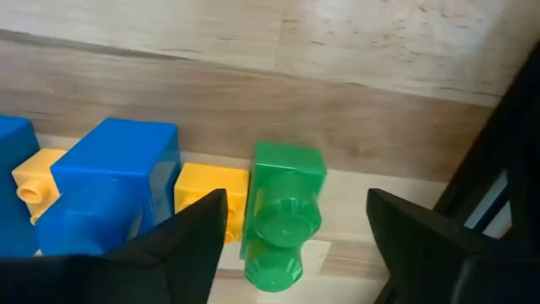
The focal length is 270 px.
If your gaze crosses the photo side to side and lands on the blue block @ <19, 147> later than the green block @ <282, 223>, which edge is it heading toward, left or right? left
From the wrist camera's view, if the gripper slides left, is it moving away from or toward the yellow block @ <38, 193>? toward
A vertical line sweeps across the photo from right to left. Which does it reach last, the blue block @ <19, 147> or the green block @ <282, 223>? the blue block
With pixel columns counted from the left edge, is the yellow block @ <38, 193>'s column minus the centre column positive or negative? negative
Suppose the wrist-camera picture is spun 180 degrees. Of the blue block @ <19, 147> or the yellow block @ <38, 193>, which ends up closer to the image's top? the yellow block
